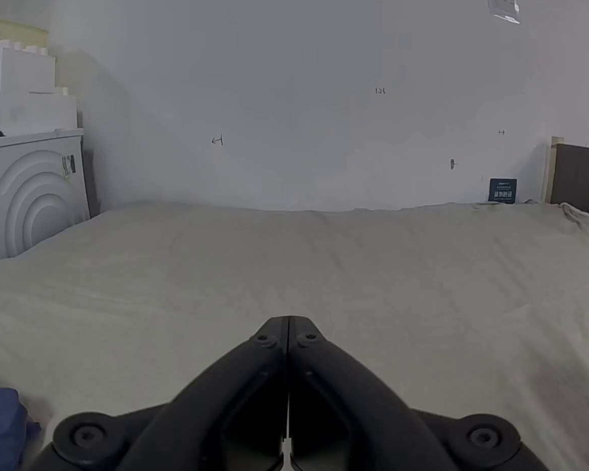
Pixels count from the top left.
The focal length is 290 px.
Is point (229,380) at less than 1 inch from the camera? No.
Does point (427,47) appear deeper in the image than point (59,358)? Yes.
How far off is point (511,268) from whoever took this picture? About 21.8 inches.
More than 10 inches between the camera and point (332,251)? Yes.
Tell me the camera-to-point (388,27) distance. About 34.9 inches.
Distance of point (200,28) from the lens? About 34.9 inches.
